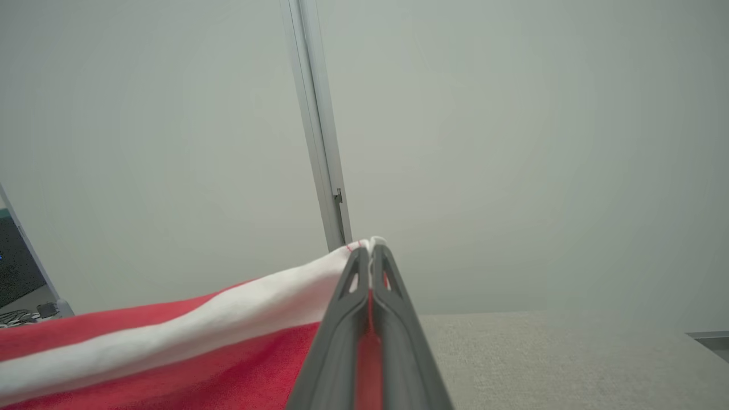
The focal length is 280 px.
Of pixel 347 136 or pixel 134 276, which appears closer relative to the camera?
pixel 347 136

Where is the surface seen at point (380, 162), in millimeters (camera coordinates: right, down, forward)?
(35, -144, 602)

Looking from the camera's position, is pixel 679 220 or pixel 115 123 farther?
pixel 115 123

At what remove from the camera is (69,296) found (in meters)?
0.883

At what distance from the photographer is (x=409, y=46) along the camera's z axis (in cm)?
52.6

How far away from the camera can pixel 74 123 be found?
2.238 feet

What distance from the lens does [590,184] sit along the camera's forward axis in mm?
540

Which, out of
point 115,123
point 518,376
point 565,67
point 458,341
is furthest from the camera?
point 115,123

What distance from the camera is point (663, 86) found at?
469mm

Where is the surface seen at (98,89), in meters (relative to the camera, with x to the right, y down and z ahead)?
(-0.638, -0.339, 0.646)

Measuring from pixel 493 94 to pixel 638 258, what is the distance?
45.7 centimetres

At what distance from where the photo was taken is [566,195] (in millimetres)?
555

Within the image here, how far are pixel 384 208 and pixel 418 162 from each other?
12.3 centimetres

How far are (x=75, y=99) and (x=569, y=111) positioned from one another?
1116 millimetres

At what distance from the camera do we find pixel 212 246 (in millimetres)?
736

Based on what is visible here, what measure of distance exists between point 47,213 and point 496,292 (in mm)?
1263

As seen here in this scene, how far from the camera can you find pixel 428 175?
1.943ft

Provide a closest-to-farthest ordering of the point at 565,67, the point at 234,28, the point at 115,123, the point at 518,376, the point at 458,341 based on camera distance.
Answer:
the point at 518,376, the point at 458,341, the point at 565,67, the point at 234,28, the point at 115,123

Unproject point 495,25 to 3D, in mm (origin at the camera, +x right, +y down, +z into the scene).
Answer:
(236, -366, 491)

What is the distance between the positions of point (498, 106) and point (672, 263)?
0.492 metres

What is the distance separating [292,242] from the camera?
0.698 m

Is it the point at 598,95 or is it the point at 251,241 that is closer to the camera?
the point at 598,95

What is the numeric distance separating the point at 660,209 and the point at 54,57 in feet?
4.583
